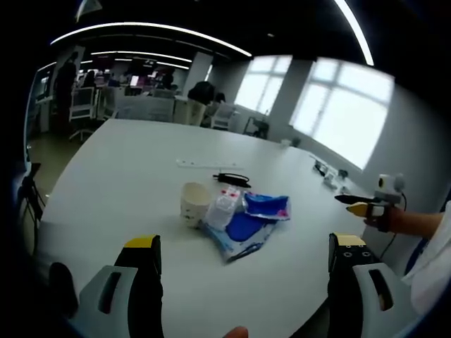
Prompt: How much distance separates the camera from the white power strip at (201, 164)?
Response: 0.576 m

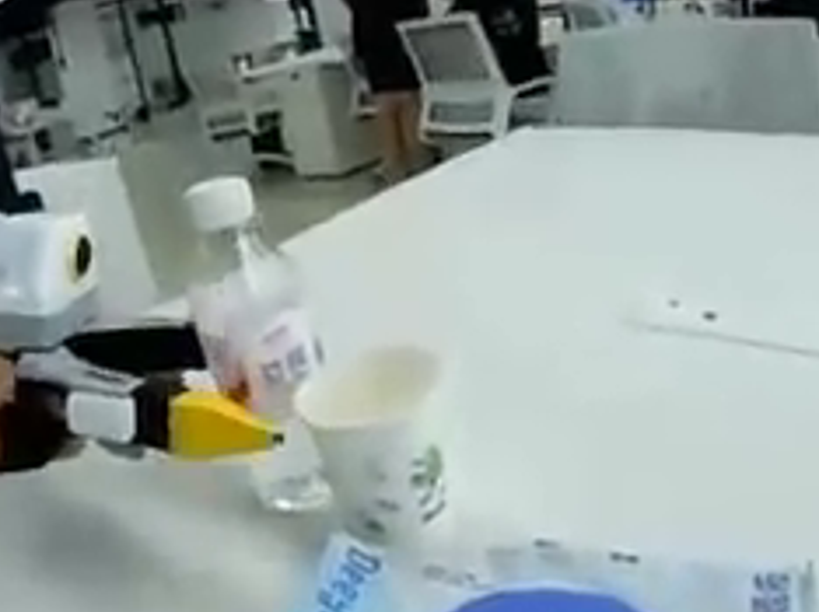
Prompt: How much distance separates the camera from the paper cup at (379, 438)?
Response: 0.309 m

